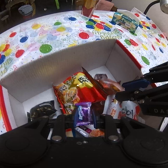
Looking from the camera, how much further away is the white cardboard box near [56, 62] than the purple candy pack near [83, 112]?
A: 4cm B: 3cm

B

For this image, determine the depth of the teal tissue pack near [126, 21].
A: 26cm B: 43cm C: 16cm

B

Compute the norm of the vector from the teal tissue pack near [126, 21] to the purple candy pack near [83, 112].
A: 111cm B: 55cm

B

How much farther off is point [14, 33] than point [107, 89]?
A: 14cm B: 7cm

A

So how far away from us is the black packet near [42, 111] in this picture?
A: 37cm B: 75cm C: 18cm

C

What's the difference between how far point [32, 30] is and how far point [19, 81] is from the camera?
A: 13cm B: 20cm

B

Does point [50, 18] or point [128, 115] sit farther from the camera?
A: point [128, 115] B: point [50, 18]

B

If you stretched a string from the black packet near [42, 111] straight to the white cardboard box near [56, 62], how long would it be?
A: 1cm B: 2cm C: 10cm D: 5cm

C

